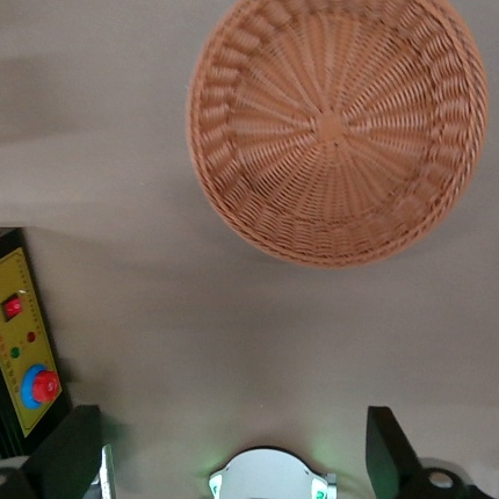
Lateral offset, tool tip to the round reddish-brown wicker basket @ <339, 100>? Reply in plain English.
Approximately 3.3 inches to the right.
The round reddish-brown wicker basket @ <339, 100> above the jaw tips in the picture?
Yes.
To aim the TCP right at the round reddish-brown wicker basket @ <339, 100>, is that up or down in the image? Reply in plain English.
Camera frame says up.
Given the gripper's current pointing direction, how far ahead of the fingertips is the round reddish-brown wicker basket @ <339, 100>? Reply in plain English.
13.2 inches along the approach axis.
